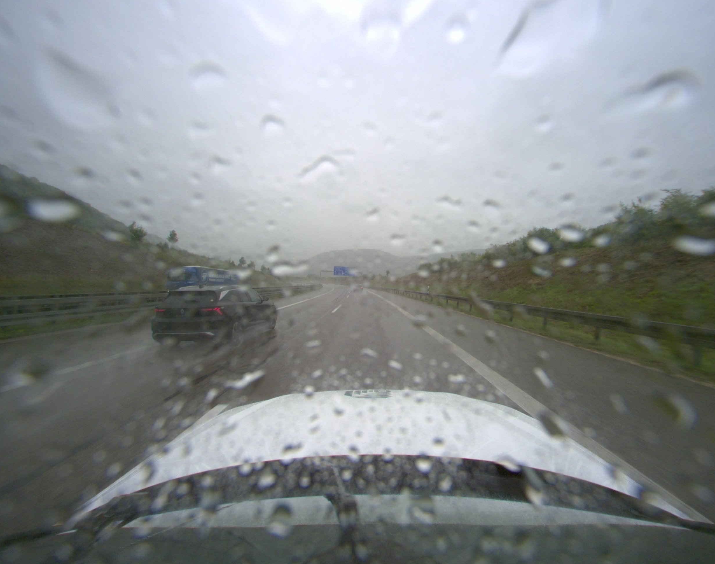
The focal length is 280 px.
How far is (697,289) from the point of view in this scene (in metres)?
8.27

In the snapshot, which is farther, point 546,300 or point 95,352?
point 546,300

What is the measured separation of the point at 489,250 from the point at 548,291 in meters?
18.8

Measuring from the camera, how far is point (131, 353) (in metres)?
5.05

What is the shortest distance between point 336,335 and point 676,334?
7.25 m

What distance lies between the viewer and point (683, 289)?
857 centimetres

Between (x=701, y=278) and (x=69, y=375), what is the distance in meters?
16.0

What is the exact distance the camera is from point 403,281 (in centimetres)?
6698

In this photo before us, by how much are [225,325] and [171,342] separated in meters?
1.44

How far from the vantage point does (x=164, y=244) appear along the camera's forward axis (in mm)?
76348

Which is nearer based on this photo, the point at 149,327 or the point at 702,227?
the point at 149,327

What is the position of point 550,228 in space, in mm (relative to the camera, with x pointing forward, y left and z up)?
(22131, -15350, 4221)

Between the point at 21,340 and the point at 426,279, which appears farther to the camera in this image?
the point at 426,279

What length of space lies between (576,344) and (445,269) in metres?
41.1

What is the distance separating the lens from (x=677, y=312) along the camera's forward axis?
7967mm

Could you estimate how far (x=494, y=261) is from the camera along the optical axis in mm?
30051

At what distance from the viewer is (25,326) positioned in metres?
9.16

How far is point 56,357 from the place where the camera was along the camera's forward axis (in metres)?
4.60

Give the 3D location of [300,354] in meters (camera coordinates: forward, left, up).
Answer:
(6.25, 1.23, -1.57)

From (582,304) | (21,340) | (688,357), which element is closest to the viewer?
(688,357)

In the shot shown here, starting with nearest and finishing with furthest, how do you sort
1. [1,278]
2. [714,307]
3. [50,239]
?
[714,307], [1,278], [50,239]

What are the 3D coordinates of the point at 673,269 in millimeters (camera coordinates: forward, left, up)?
(9981, -11445, 439)

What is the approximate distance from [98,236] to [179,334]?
73.6m
